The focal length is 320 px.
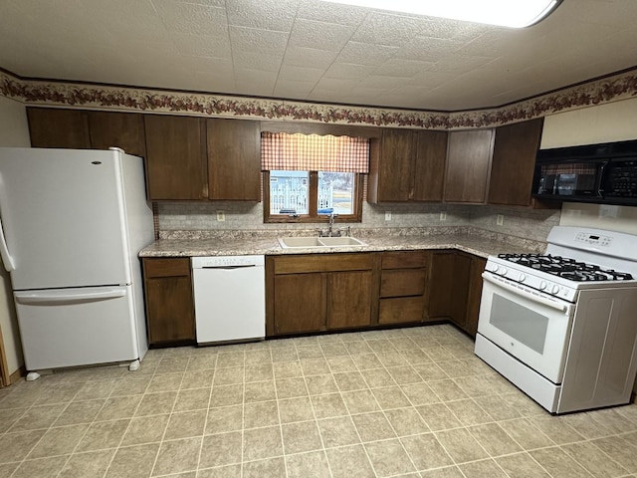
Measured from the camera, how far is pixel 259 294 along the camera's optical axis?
2.93 metres

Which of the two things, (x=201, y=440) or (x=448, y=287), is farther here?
(x=448, y=287)

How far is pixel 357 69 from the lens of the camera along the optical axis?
228cm

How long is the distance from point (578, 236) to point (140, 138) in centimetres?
381

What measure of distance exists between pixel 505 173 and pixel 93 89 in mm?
3828

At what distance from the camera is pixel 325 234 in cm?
354

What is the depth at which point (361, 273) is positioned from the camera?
315 cm

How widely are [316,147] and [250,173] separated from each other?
76 centimetres

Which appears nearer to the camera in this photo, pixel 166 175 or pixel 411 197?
pixel 166 175

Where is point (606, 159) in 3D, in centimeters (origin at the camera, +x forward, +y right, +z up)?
(221, 202, 55)

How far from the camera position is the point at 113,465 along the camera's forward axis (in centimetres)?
171

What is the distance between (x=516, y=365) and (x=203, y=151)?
3176 mm

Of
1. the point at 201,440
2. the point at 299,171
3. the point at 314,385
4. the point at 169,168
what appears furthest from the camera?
the point at 299,171

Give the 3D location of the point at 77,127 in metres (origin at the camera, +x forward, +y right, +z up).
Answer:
(2.71, -2.07, 0.95)

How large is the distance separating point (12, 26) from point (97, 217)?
1172 mm

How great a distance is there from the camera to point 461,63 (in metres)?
2.12

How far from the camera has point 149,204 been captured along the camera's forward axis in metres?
3.02

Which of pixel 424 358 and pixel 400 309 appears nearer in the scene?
pixel 424 358

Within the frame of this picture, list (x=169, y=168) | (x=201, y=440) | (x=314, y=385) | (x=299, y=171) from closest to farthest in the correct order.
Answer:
(x=201, y=440), (x=314, y=385), (x=169, y=168), (x=299, y=171)

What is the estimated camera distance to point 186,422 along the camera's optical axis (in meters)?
2.02

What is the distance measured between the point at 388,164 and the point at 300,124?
1.03 metres

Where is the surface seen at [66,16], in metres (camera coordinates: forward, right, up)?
(1.63, -1.30, 1.15)

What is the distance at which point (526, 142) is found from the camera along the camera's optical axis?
287 centimetres
